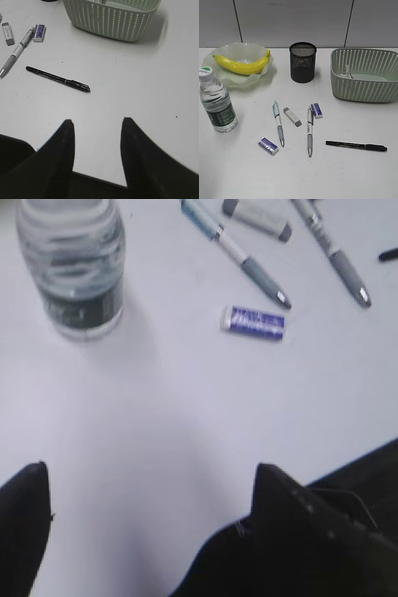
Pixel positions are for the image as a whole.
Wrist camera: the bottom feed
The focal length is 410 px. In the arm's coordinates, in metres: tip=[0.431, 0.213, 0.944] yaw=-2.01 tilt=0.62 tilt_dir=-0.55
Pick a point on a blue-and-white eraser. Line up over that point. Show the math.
Blue-and-white eraser: pixel (253, 321)
Spot straight below the gripper: (128, 491)
Gap right in the picture ~ 0.098 m
Gap up in the picture ~ 0.131 m
Picture right, in the arm's axes = (cos(yaw), sin(yaw)) = (cos(-2.01), sin(-2.01)) = (-0.425, -0.905)
Picture up, in the arm's axes = (-sin(yaw), cos(yaw)) = (0.905, -0.425)
Move = gap right * picture right + gap up * picture up = 0.098 * (-0.425, -0.905) + 0.131 * (0.905, -0.425) = (0.077, -0.144) m
Goal = tip + move = (0.431, 0.213) + (0.077, -0.144) = (0.508, 0.069) m
Length of the move = sqrt(0.077**2 + (-0.144)**2) = 0.163 m
Already lined up (within 0.02 m)? 0.163 >= 0.02, so no
